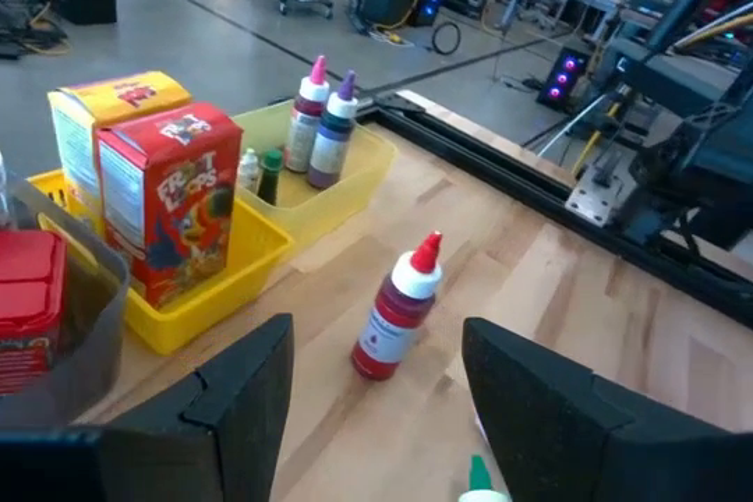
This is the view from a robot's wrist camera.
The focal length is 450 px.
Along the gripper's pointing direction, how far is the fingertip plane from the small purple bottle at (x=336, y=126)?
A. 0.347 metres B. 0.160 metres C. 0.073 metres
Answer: A. 0.347 metres
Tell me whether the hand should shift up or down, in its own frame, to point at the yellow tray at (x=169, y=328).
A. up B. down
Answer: B. down
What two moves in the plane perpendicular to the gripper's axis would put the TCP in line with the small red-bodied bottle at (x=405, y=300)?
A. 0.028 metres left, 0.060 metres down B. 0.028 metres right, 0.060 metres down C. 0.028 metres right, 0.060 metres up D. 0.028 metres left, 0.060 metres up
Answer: B. 0.028 metres right, 0.060 metres down
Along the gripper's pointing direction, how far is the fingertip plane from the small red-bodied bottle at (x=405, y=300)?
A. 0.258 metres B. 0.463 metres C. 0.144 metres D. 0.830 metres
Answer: C. 0.144 metres
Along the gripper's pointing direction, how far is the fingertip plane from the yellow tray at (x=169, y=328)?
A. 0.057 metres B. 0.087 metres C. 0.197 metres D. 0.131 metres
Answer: D. 0.131 metres
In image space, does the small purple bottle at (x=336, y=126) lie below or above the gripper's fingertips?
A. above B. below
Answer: A. above
